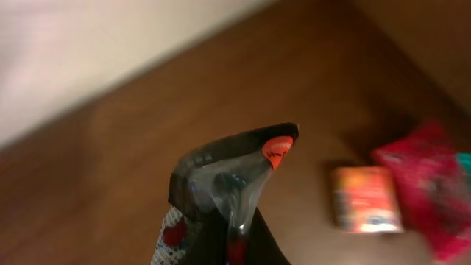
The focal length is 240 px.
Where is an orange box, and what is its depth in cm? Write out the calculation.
Location: (369, 213)
Opposite edges: (364, 167), (370, 233)
Apparent span = √((370 - 364)² + (233 - 167)²) = 66 px
True span ≈ 7.7 cm
Depth = focal length · true span / apparent span = 240 · 7.7 / 66 = 28.0 cm
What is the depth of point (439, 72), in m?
0.372
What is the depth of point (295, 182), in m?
0.297
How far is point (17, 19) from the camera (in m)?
0.194
